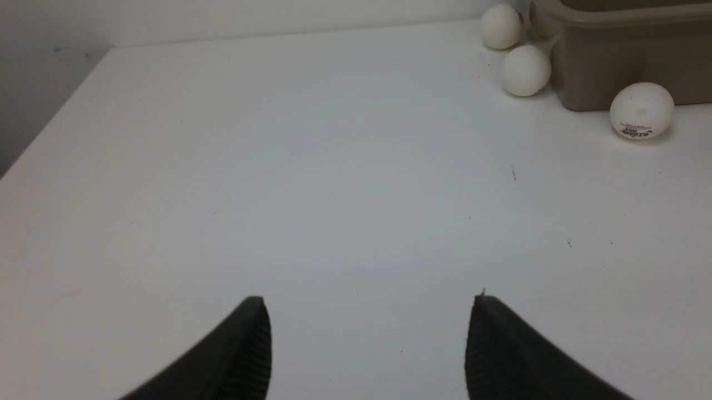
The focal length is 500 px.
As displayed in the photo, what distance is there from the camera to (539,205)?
0.331 m

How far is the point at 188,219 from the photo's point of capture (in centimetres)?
34.9

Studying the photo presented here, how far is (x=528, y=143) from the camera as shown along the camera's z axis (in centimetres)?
38.1

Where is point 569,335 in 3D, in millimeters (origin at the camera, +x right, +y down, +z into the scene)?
(109, 67, 259)

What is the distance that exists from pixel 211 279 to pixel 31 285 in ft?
0.371

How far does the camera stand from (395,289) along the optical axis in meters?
0.290

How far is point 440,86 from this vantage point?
1.495 feet

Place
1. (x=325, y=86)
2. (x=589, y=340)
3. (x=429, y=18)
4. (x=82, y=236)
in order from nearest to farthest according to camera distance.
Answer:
(x=589, y=340)
(x=82, y=236)
(x=325, y=86)
(x=429, y=18)

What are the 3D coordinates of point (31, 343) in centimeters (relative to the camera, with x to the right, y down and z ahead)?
(-18.2, 7.7, 28.1)

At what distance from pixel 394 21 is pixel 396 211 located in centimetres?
30.6

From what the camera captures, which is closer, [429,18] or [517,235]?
[517,235]

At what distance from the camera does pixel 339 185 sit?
36.3cm

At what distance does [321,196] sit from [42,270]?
0.606ft

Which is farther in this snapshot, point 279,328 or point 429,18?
point 429,18

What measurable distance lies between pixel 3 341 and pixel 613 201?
14.82 inches

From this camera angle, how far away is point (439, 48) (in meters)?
0.512

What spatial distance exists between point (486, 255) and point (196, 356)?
241 mm

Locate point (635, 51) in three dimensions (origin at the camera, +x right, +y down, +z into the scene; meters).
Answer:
(0.192, -0.107, 0.349)

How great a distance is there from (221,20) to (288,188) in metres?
0.292

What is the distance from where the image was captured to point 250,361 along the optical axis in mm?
97

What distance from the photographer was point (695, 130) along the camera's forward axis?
37.5cm

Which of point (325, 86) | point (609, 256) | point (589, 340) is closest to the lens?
point (589, 340)

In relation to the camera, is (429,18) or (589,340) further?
(429,18)
